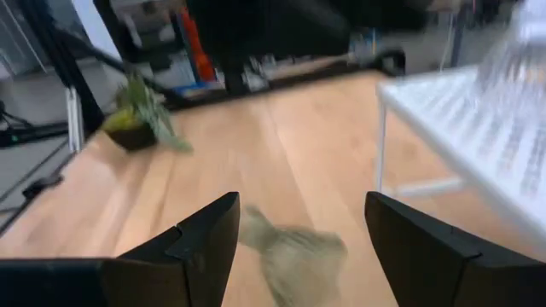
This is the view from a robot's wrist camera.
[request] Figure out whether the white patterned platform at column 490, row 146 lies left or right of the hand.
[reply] Right.
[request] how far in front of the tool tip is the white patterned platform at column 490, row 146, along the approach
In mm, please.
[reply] Approx. 60 millimeters.
